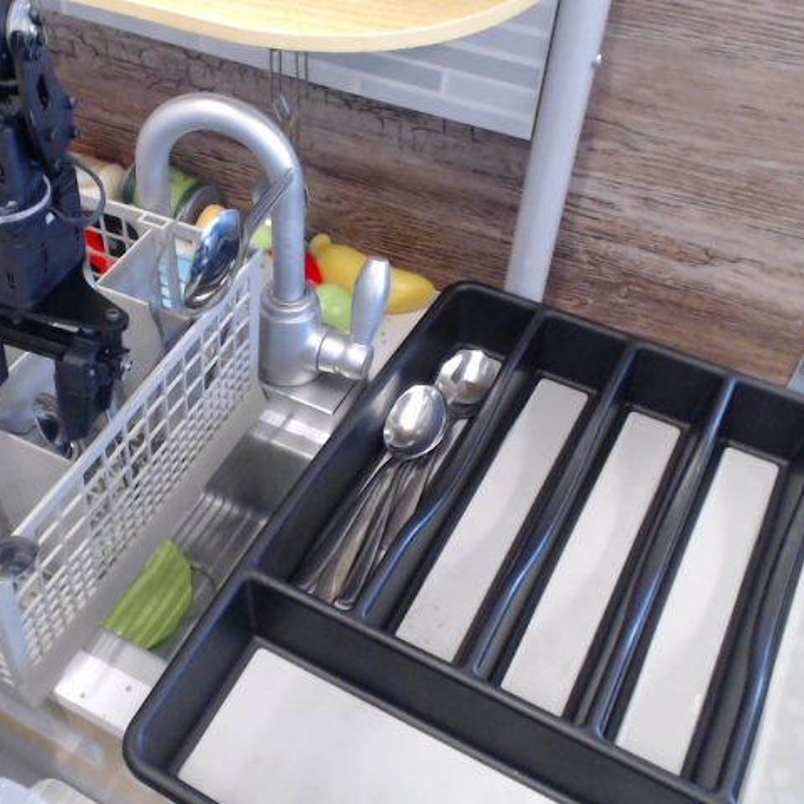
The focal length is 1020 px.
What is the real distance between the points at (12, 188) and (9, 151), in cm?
1.5
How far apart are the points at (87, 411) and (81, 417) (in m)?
0.005
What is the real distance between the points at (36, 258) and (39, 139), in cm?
5.4
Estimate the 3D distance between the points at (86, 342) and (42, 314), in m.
0.020
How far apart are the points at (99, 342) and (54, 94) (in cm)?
9.9
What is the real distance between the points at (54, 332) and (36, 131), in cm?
9.7
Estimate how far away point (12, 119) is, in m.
0.356
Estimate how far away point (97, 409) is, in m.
0.453
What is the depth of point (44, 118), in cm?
35.8
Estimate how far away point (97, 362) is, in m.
0.416
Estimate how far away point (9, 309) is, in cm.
40.5
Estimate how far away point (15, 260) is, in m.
0.386
